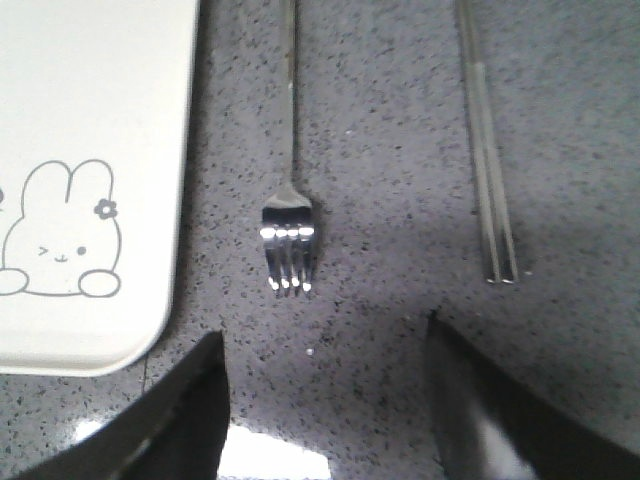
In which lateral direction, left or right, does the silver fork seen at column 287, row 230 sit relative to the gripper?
left

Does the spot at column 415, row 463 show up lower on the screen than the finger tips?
yes

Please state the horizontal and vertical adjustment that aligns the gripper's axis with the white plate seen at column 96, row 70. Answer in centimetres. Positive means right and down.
[-12.5, -5.6]

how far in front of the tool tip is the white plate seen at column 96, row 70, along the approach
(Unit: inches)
7.4

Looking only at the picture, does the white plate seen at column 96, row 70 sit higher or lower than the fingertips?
higher

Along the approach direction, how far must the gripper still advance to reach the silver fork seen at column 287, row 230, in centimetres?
11.5

